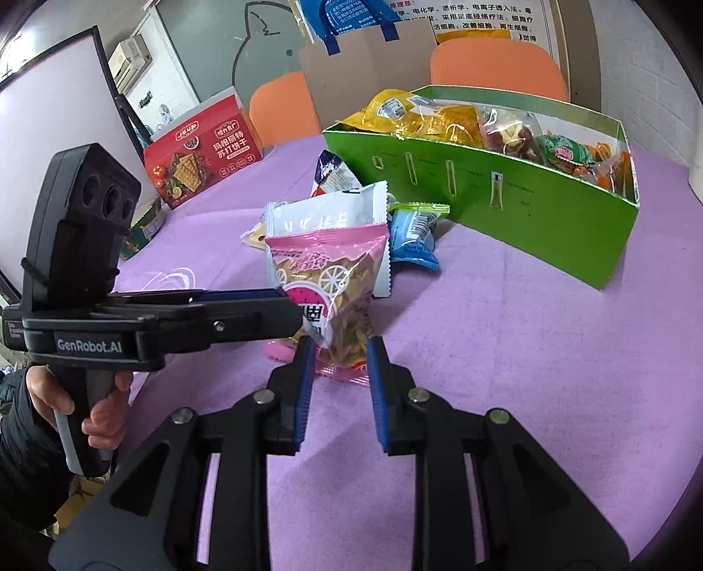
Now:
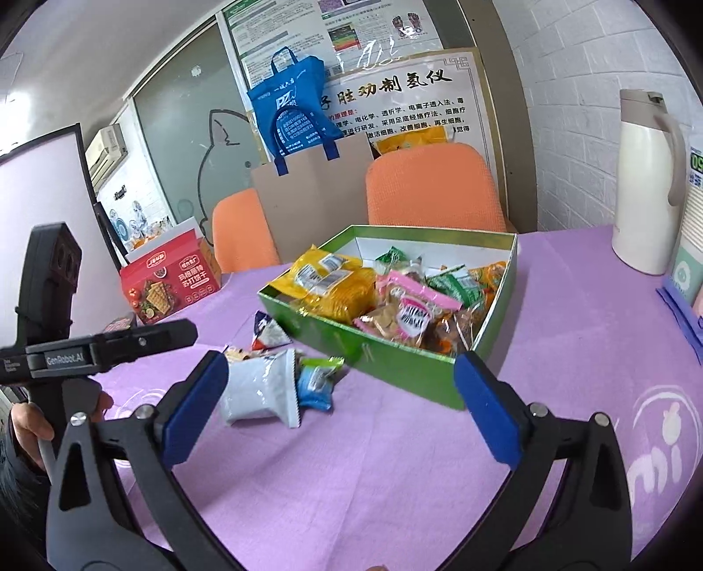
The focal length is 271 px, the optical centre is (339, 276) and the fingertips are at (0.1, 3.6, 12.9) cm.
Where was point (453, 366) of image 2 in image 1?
[636, 211]
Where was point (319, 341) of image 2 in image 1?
[410, 185]
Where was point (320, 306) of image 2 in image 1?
[425, 129]
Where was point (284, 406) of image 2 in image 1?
[373, 256]
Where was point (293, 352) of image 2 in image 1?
[384, 186]
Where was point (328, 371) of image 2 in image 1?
[432, 218]
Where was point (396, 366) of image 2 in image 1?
[540, 212]
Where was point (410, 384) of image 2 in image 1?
[541, 246]
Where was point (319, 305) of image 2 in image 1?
[423, 129]
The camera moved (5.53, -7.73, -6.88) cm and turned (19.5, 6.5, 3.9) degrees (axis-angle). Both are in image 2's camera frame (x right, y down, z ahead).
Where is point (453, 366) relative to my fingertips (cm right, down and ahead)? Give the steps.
In image 1: (636, 211)
Lens distortion: too large to triangulate
Depth ≈ 17.0 cm
Right of the camera ≈ 8.0 cm
Down from the camera ≈ 6.3 cm
Offset = (right, down, depth) - fingertips = (8.0, 6.3, 17.0) - (0.1, 3.6, 12.9) = (7.9, 2.7, 4.1) cm
Is that point where the fingertips would close? no
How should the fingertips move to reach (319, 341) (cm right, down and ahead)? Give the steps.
In image 1: (410, 185)
Lens distortion: too large to triangulate
Depth ≈ 29.7 cm
Right of the camera ≈ -2.3 cm
Down from the camera ≈ 7.3 cm
Offset = (right, down, depth) - fingertips = (-2.3, 7.3, 29.7) - (0.1, 3.6, 12.9) = (-2.4, 3.7, 16.8) cm
Is that point where the fingertips would close? no
